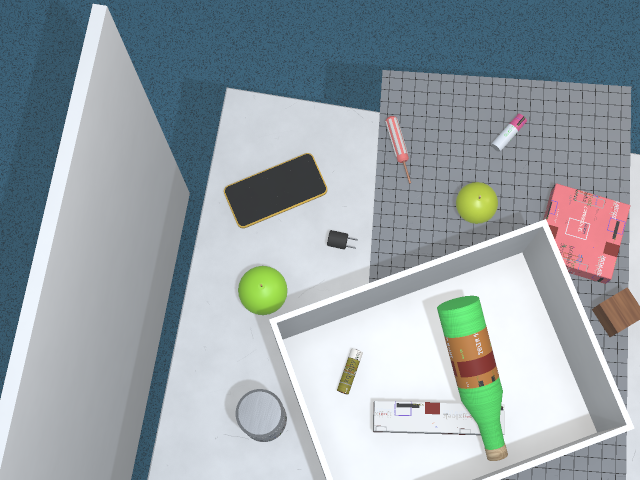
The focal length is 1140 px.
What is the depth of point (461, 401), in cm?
160.0
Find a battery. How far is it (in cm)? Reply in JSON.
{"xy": [349, 371], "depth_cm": 165.7}
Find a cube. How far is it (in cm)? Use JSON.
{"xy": [618, 312], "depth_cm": 164.6}
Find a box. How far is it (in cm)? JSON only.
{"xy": [426, 418], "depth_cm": 162.3}
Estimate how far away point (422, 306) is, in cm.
169.6
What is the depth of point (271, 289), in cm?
164.2
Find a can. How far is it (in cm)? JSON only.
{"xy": [261, 415], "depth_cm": 154.5}
